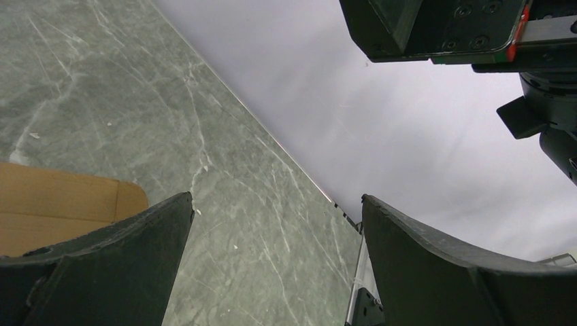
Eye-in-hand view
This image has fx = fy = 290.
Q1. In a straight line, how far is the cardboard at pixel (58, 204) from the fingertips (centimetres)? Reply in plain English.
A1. My estimate: 24.6 cm.

